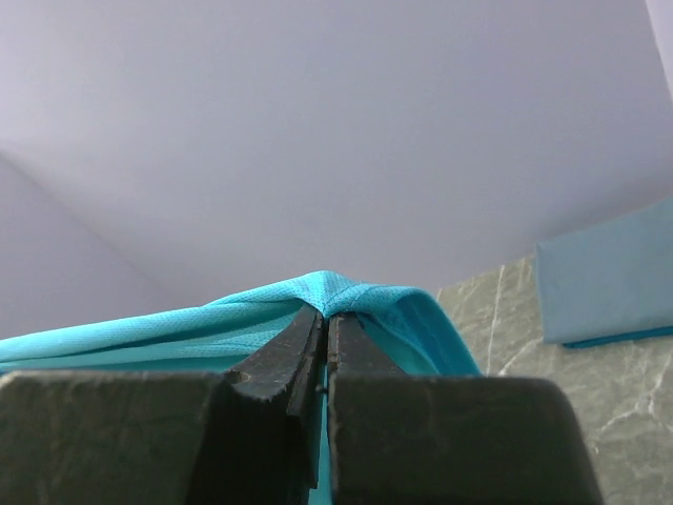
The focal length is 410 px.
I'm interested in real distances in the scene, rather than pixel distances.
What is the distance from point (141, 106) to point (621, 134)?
88.5cm

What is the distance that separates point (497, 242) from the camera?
874mm

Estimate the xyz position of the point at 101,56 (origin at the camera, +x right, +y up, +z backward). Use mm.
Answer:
(-451, 360, -757)

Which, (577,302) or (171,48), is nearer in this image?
(577,302)

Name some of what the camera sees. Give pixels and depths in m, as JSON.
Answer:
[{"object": "folded grey-blue t-shirt", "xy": [609, 284], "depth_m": 0.649}]

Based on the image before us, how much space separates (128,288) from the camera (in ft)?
3.515

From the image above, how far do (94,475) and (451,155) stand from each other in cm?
79.6

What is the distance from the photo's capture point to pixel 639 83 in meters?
0.647

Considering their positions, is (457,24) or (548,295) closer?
(457,24)

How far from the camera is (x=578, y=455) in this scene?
0.100 ft

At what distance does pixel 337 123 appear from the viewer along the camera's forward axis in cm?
76.6

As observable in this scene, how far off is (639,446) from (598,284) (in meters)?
0.241

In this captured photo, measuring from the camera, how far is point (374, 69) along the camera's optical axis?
2.289 feet

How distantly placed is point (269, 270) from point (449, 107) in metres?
0.570

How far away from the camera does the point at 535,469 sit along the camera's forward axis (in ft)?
0.096

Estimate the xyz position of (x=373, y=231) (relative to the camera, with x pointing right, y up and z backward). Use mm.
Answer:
(63, 41, -905)

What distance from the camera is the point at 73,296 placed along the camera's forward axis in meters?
0.946
